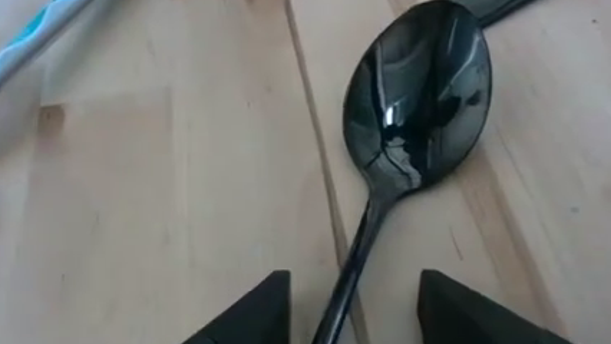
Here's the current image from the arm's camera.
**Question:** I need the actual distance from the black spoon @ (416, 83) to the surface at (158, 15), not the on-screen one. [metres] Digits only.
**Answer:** 0.105

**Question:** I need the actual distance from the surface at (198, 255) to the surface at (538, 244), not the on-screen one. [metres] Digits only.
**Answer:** 0.090

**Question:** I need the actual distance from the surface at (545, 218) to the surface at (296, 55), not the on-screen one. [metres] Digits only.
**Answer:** 0.090

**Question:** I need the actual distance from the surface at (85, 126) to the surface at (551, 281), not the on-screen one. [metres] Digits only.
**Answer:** 0.146

